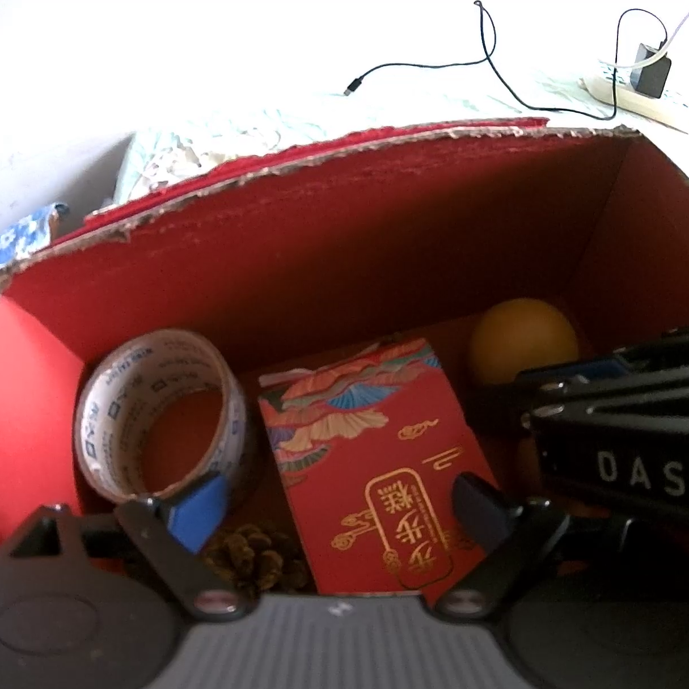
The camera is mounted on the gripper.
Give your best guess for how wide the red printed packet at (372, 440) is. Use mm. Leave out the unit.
80
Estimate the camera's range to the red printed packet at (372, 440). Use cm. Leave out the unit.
17.1
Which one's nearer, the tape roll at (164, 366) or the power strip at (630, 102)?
tape roll
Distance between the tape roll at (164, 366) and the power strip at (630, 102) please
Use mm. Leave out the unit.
593
